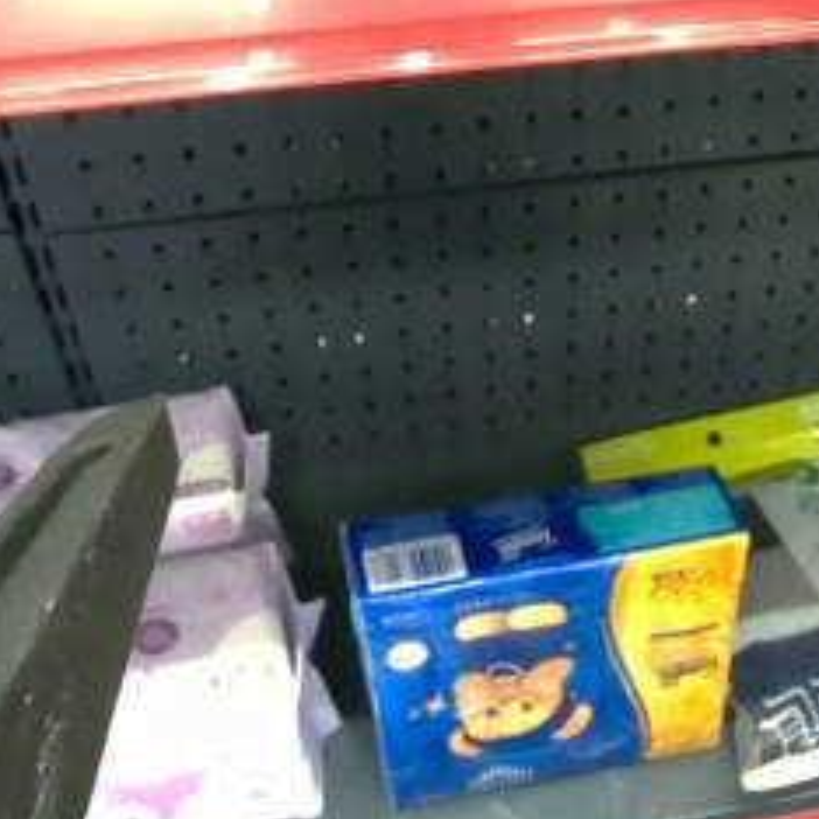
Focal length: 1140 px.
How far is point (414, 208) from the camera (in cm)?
59.1
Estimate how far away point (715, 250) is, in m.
0.64
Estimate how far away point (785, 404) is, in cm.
69.1
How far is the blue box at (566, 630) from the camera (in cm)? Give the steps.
True span ≈ 16.1 cm
Endpoints: (366, 666), (741, 599)
Span in the image = √((741 − 366)² + (666 − 599)²) = 381 px
Distance from the camera = focal length × true span ÷ span in the image = 1140 × 16.1 ÷ 381 = 48.2 cm
